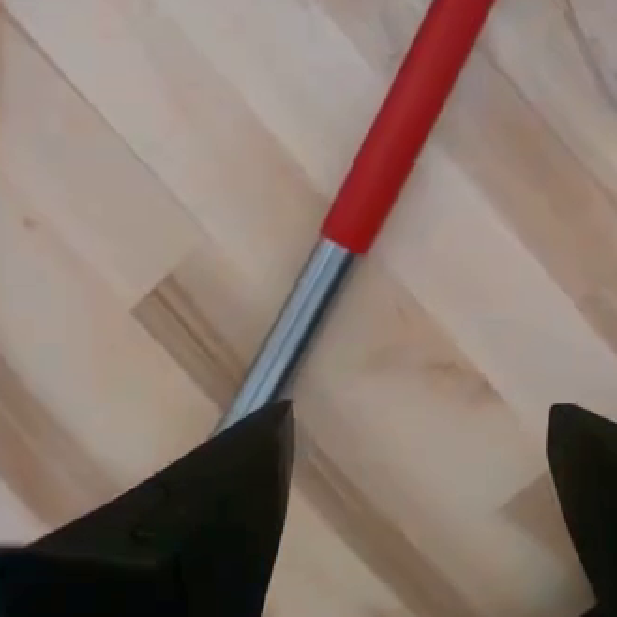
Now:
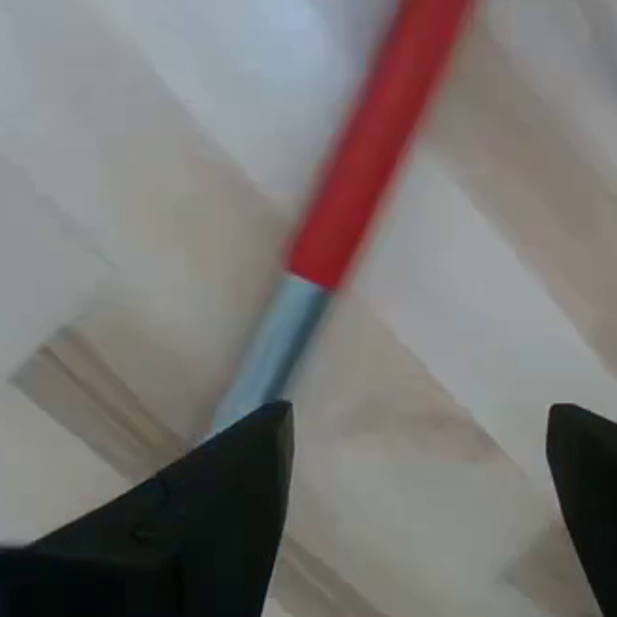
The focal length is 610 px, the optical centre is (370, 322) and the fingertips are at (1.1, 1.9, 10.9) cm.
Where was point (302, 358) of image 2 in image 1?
[332, 305]
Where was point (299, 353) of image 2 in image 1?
[329, 301]
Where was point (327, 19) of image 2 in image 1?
[364, 52]
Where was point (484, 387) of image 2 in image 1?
[487, 343]
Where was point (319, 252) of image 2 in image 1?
[347, 221]
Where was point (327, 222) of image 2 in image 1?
[353, 198]
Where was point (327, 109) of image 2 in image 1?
[364, 116]
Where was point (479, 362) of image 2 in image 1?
[482, 322]
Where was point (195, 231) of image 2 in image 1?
[262, 206]
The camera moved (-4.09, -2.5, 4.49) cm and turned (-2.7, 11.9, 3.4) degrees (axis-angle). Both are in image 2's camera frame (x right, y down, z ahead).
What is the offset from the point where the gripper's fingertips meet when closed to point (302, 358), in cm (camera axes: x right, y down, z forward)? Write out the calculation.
In image 1: (332, 305)
Lens distortion: small
Without the rotation = (332, 305) rotated by (2.7, -11.9, -3.4) degrees = (199, 281)
Parallax in x = 199 - 302 = -103 px
Pixels from centre = 199 - 370 = -171 px
Depth = (focal length · move right - pixels from centre · move ahead) / parallax = (610 · (-4.09) - (-171) · 4.49) / (-103) = (-2494.9 - (-767.79)) / (-103) = -1727.11 / (-103) = 16.8 cm
Right of the camera = (x - centre x) · depth / focal length = (302 - 370) · 16.8 / 610 = -1.9 cm
Down from the camera = (y - centre y) · depth / focal length = (358 - 322) · 16.8 / 610 = 1.0 cm
From the fingertips = (right, down, depth) - fingertips = (-1.9, 1.0, 16.8) - (1.1, 1.9, 10.9) = (-3.0, -0.9, 5.9) cm
Between the fingers? no
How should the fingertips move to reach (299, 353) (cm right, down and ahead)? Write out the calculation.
In image 1: (329, 301)
Lens distortion: small
Without the rotation = (329, 301) rotated by (2.7, -11.9, -3.4) degrees = (196, 277)
Parallax in x = 196 - 299 = -103 px
Pixels from centre = 196 - 370 = -174 px
Depth = (focal length · move right - pixels from centre · move ahead) / parallax = (610 · (-4.09) - (-174) · 4.49) / (-103) = (-2494.9 - (-781.26)) / (-103) = -1713.64 / (-103) = 16.6 cm
Right of the camera = (x - centre x) · depth / focal length = (299 - 370) · 16.6 / 610 = -1.9 cm
Down from the camera = (y - centre y) · depth / focal length = (353 - 322) · 16.6 / 610 = 0.8 cm
From the fingertips = (right, down, depth) - fingertips = (-1.9, 0.8, 16.6) - (1.1, 1.9, 10.9) = (-3.0, -1.1, 5.7) cm
Between the fingers? no
